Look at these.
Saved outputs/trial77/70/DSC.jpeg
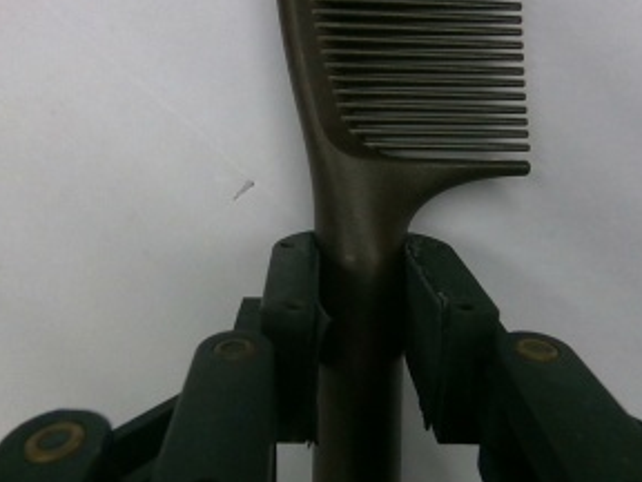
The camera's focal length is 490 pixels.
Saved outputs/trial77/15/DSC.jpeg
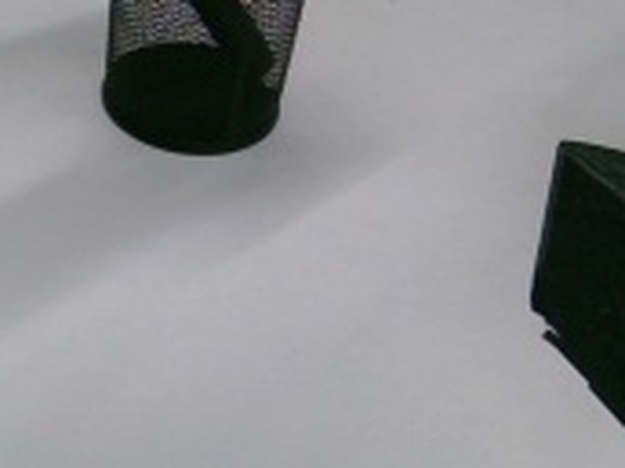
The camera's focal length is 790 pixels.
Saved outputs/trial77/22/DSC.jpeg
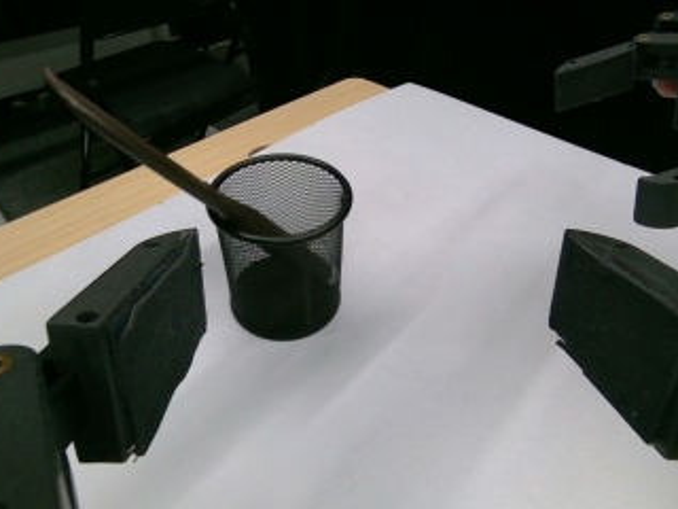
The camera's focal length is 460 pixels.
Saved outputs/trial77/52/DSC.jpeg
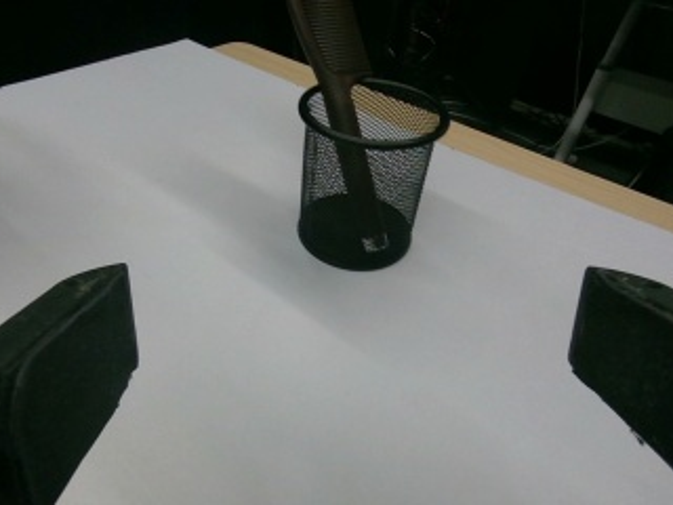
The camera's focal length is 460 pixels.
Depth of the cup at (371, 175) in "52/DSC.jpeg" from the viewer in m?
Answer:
approx. 0.261 meters
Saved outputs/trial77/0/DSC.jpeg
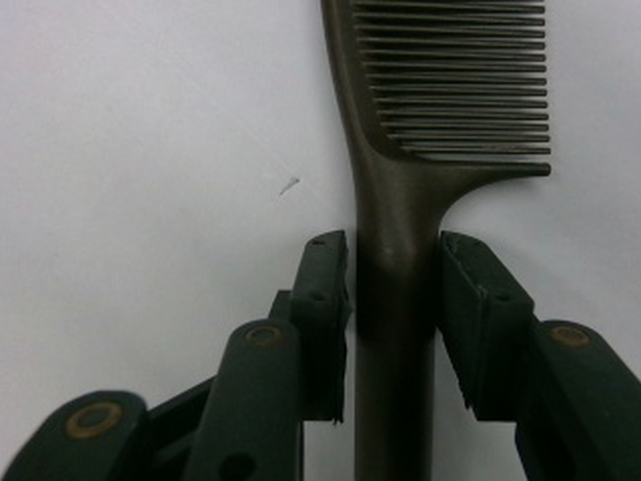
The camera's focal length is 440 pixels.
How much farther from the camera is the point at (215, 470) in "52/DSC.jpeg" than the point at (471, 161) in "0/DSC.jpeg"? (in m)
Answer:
0.121 meters
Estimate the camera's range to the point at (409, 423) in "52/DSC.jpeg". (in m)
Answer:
approx. 0.234 meters
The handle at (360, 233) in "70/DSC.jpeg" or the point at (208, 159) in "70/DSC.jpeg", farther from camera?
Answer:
the point at (208, 159) in "70/DSC.jpeg"
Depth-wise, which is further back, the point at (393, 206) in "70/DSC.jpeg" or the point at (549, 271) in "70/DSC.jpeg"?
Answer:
the point at (549, 271) in "70/DSC.jpeg"
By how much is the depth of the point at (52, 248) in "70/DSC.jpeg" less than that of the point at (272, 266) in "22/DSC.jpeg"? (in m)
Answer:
0.157 meters
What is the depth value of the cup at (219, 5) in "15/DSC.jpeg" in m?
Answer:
approx. 0.289 meters
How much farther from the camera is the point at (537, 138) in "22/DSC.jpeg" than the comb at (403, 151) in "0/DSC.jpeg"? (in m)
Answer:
0.461 meters
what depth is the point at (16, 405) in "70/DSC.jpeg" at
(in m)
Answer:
approx. 0.123 meters
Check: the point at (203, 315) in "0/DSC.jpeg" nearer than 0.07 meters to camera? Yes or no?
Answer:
no
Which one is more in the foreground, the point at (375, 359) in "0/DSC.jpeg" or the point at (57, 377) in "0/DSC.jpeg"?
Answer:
the point at (375, 359) in "0/DSC.jpeg"
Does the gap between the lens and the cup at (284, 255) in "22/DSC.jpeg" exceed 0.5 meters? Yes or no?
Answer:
no
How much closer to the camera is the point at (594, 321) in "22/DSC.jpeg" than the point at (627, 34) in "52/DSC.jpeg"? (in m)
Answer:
1.256 meters
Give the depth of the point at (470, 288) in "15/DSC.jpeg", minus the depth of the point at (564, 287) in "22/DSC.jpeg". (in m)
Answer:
0.217 meters
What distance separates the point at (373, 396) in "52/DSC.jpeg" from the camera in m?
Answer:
approx. 0.243 meters
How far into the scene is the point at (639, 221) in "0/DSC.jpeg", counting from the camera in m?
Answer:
approx. 0.103 meters
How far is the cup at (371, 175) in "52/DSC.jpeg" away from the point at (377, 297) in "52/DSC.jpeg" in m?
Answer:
approx. 0.080 meters
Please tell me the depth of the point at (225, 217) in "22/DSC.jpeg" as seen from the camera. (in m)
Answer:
approx. 0.259 meters
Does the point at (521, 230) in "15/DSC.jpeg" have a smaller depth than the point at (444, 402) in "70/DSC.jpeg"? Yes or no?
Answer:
no
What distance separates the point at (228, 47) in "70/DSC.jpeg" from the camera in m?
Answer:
approx. 0.111 meters
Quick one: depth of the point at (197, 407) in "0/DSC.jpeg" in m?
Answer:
approx. 0.066 meters
